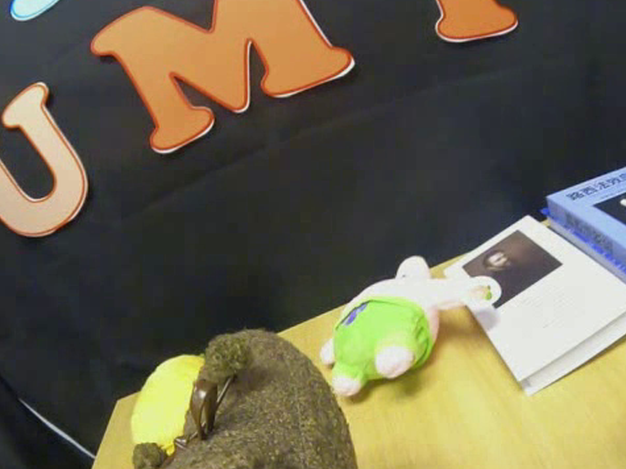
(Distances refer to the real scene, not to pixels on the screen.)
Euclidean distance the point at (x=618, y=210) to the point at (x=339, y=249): 18.4 in
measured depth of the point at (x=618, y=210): 18.0 in
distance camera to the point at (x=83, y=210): 29.4 in
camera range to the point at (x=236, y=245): 30.2 in
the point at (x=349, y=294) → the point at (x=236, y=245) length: 9.2 in
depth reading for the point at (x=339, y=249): 30.1 in
